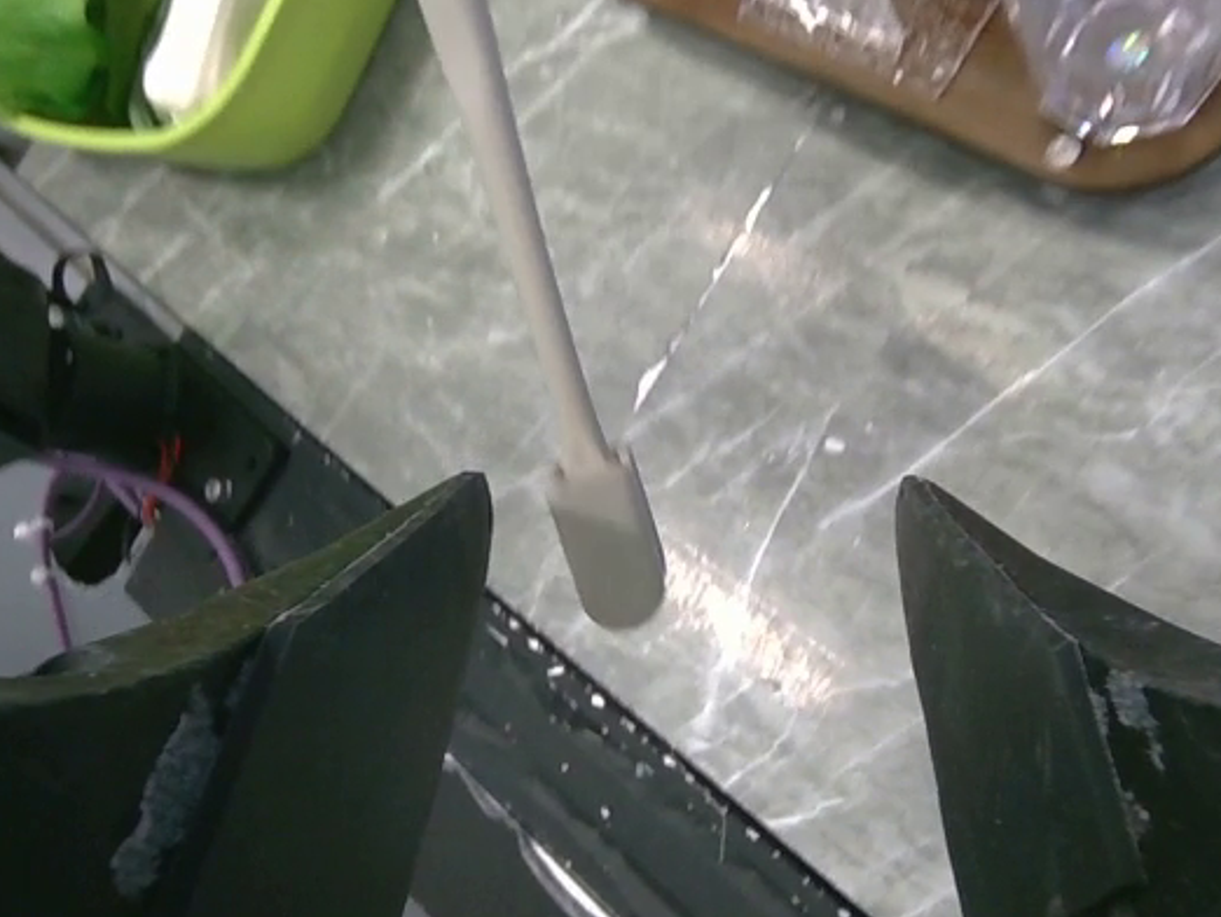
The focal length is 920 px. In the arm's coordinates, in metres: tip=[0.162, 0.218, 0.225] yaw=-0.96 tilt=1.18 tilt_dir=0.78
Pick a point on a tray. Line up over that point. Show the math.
Tray: pixel (988, 113)
Spot straight below the gripper: (936, 575)
Gap right in the picture: about 0.035 m
Gap up in the picture: about 0.165 m
Picture right, in the arm's axes = (cos(yaw), sin(yaw)) = (cos(-0.96), sin(-0.96)) = (0.574, -0.819)
Picture up, in the arm's axes = (-sin(yaw), cos(yaw)) = (0.819, 0.574)
Move = gap right * picture right + gap up * picture up = 0.035 * (0.574, -0.819) + 0.165 * (0.819, 0.574) = (0.155, 0.066) m
Goal = tip + move = (0.162, 0.218) + (0.155, 0.066) = (0.317, 0.284) m
Distance to move = sqrt(0.155^2 + 0.066^2) = 0.168 m
Lined up to begin with (within 0.02 m)? 0.168 >= 0.02, so no
